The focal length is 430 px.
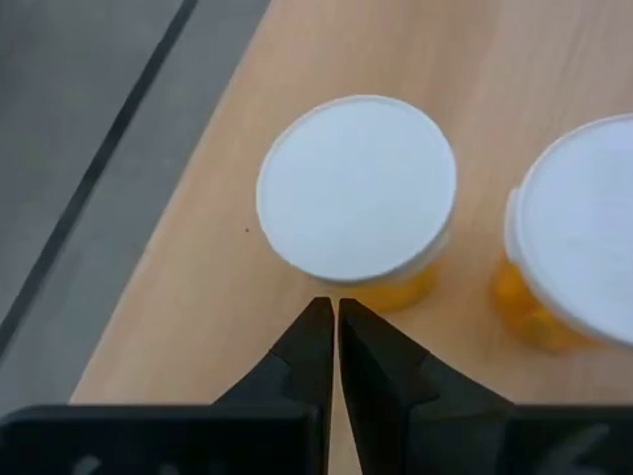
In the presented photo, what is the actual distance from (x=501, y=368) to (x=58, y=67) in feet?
6.570

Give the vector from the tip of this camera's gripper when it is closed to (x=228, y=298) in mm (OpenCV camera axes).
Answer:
(-39, 4, 55)

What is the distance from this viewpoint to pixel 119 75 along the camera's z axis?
1549 mm

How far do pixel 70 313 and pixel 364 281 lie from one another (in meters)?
1.442

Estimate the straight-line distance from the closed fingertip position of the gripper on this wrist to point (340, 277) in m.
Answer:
0.027

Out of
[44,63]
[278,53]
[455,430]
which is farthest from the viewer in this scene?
[44,63]

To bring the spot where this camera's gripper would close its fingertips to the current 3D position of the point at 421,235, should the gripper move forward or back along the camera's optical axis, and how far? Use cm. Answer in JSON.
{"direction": "back", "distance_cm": 2.4}

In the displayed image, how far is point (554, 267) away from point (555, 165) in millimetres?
20

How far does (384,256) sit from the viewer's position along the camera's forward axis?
85mm

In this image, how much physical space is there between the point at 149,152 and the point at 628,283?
4.877 feet

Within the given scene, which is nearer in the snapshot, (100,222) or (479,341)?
(479,341)

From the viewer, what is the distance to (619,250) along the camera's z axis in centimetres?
7.6

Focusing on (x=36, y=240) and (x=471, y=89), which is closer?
(x=471, y=89)

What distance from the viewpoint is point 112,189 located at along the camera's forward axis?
1391 mm

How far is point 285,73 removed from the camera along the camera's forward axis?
191mm

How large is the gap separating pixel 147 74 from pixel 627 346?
1.690 m

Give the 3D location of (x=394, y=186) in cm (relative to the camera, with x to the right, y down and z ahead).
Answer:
(1.6, -1.1, 9.0)

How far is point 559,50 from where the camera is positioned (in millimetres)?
160

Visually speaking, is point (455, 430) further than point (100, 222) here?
No

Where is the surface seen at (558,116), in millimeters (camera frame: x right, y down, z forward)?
(85, -42, 154)

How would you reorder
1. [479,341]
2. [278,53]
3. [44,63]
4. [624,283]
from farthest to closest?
[44,63] → [278,53] → [479,341] → [624,283]

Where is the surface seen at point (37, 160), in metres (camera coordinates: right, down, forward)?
(-1.035, -0.286, 1.527)

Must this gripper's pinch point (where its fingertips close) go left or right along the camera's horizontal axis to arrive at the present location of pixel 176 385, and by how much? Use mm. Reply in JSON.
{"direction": "left", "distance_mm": 58}

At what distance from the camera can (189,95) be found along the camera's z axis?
143.0 cm

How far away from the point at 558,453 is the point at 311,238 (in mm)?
60

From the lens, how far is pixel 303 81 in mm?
187

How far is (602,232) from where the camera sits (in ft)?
0.255
